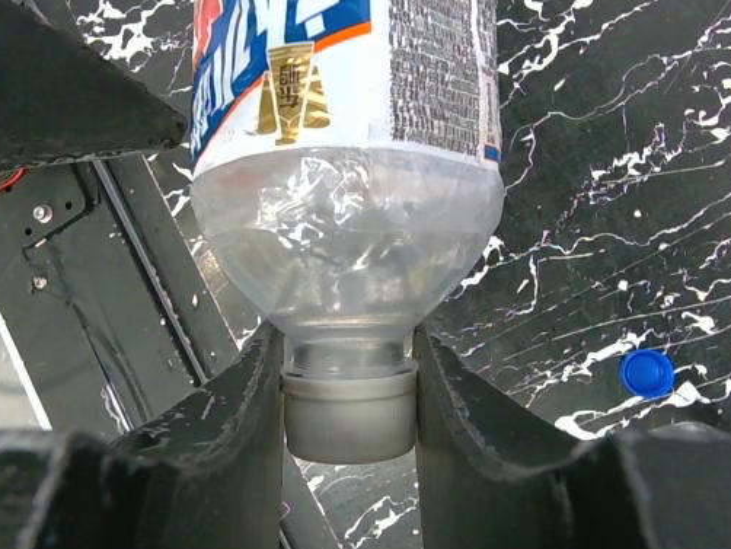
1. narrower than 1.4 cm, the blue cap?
no
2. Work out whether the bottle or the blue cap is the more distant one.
the blue cap
